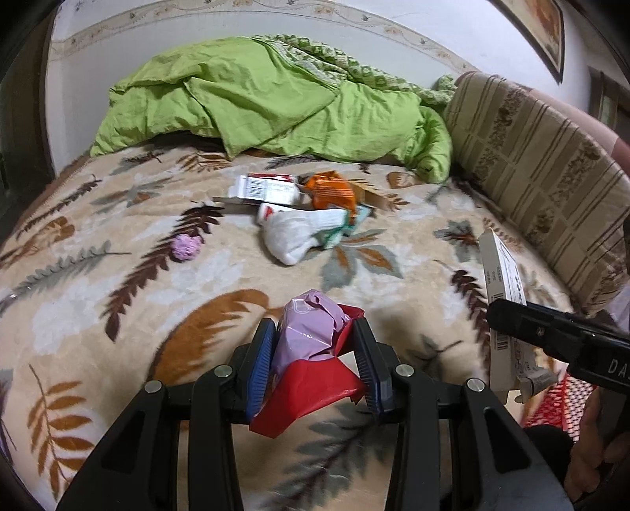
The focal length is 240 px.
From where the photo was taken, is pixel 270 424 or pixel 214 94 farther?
pixel 214 94

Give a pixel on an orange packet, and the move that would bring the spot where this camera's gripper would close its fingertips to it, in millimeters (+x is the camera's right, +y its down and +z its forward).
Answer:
(333, 193), offset (24, -120, 161)

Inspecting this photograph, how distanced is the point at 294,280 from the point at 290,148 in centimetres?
42.1

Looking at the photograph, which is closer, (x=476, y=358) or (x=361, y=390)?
(x=361, y=390)

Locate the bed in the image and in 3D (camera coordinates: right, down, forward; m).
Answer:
(117, 275), at (-0.210, 0.014, 0.195)

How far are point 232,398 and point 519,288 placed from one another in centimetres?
19.5

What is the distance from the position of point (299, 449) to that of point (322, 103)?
2.189ft

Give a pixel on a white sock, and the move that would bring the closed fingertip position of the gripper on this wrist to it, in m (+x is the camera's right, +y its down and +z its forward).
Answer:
[301,233], offset (-0.014, -0.065, 0.127)

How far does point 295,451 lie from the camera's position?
12.2 centimetres

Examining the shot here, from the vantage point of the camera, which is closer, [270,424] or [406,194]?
[270,424]

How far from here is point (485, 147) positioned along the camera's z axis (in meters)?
0.519

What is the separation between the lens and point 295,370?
0.286 feet

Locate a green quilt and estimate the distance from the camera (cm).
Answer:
[275, 102], 46.1 cm

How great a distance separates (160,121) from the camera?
394 millimetres

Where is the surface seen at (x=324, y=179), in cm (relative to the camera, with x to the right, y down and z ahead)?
(1.3, -10.1, 28.5)

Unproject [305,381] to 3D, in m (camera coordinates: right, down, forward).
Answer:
(-0.003, 0.045, 0.083)

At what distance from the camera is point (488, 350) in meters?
0.203

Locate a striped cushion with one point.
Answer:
[531, 157]

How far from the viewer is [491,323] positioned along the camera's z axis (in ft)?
0.358

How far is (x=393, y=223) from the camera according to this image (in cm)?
38.0

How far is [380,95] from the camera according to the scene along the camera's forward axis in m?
0.582

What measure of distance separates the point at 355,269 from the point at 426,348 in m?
0.121

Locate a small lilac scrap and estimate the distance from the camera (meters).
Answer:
(186, 247), 0.228 meters
